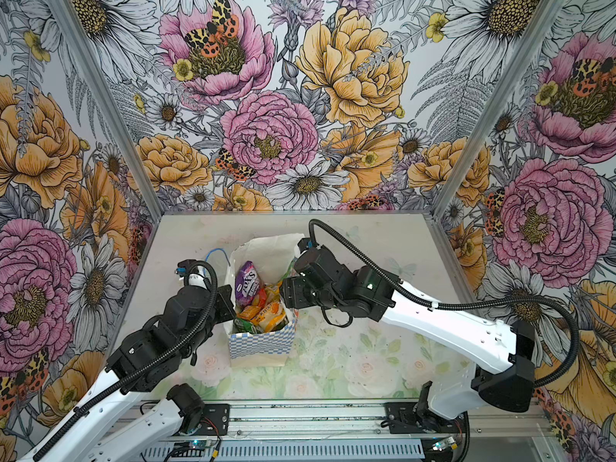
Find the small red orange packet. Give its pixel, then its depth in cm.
(262, 297), 83.2 cm
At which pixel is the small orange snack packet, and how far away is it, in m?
(249, 313), 0.805 m
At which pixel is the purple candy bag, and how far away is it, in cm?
(248, 285), 88.1 cm
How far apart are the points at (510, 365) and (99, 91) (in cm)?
112.9
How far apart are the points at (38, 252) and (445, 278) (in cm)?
119.7
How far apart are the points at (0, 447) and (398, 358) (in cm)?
93.8
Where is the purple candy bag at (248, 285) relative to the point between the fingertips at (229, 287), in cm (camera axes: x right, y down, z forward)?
1.9, 2.6, 19.4
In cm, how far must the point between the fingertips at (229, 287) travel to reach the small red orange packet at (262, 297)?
16.8
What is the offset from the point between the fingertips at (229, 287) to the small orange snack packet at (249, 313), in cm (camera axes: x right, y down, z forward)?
3.2, 9.2, 11.7
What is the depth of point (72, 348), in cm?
76.5
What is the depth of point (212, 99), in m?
0.910
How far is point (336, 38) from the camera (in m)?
0.797
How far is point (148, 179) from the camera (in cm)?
111.1
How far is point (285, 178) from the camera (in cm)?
113.5
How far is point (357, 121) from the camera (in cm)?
97.0
